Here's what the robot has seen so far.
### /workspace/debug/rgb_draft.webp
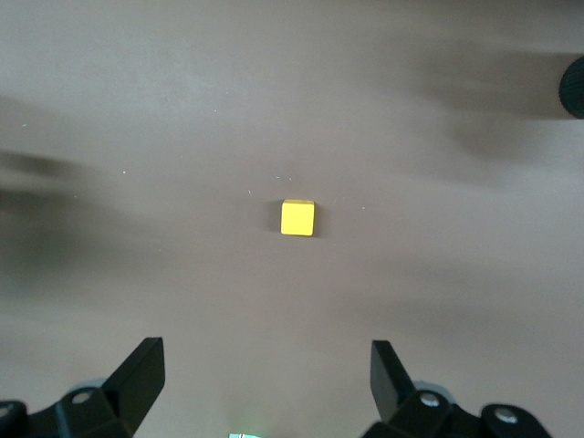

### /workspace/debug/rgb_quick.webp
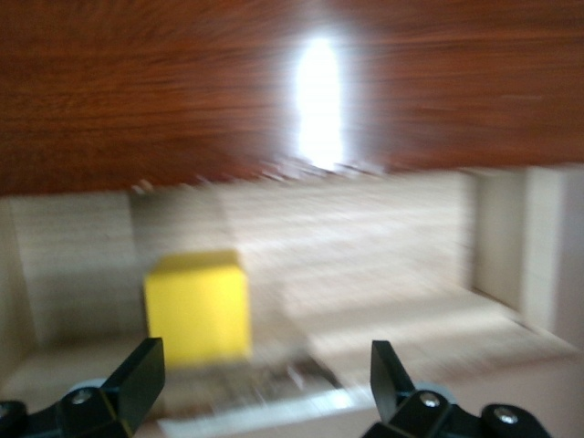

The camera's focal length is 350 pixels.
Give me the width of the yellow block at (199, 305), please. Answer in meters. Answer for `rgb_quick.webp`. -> 0.058 m
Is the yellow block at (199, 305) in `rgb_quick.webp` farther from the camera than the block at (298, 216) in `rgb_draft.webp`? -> no
